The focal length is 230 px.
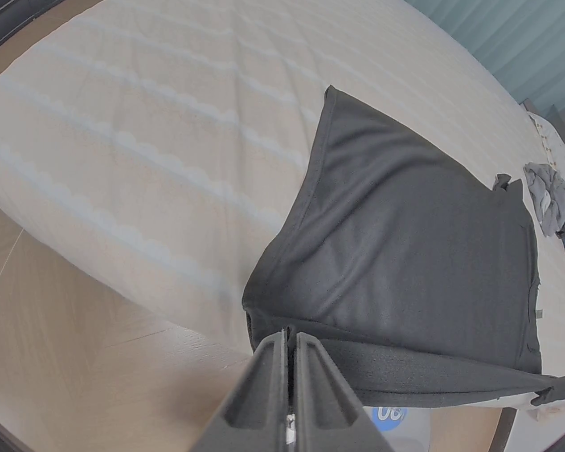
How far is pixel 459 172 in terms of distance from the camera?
0.34 meters

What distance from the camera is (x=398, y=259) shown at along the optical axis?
0.24 meters

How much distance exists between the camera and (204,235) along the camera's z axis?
0.643ft

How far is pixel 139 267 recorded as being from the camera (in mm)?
177

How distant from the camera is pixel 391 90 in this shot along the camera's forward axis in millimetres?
354

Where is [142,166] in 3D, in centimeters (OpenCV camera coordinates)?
(-13.2, -5.5, 19.5)

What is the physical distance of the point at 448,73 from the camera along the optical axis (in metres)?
0.50

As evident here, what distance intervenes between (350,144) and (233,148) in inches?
5.67

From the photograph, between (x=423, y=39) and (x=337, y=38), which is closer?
(x=337, y=38)

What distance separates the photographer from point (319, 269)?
0.683 ft

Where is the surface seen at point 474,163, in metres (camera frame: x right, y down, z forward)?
(0.395, -0.127, 0.378)

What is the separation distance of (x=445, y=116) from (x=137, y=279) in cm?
58.8

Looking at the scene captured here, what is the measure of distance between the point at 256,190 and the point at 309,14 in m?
0.43

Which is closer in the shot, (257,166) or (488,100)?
(257,166)

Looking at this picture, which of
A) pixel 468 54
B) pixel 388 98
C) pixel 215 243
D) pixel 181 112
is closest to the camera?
pixel 215 243

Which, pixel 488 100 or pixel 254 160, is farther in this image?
pixel 488 100

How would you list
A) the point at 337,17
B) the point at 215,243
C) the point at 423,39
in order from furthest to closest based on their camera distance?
the point at 423,39 → the point at 337,17 → the point at 215,243

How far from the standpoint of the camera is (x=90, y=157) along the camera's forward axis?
0.18 metres

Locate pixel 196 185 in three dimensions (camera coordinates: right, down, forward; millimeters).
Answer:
(-80, -37, 206)

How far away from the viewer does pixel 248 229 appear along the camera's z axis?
210mm

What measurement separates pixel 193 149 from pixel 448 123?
48.8cm

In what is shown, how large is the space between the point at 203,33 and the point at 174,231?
12.09 inches

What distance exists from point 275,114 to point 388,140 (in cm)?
16.4
